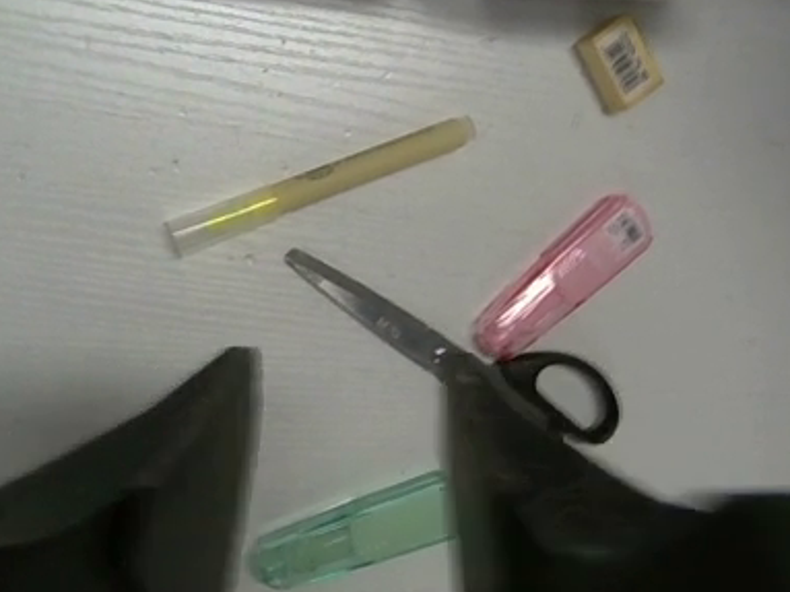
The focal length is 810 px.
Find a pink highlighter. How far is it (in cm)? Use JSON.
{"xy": [611, 234], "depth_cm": 32.7}
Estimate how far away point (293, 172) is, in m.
0.297
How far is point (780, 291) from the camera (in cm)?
37.3
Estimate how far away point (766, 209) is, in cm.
36.5
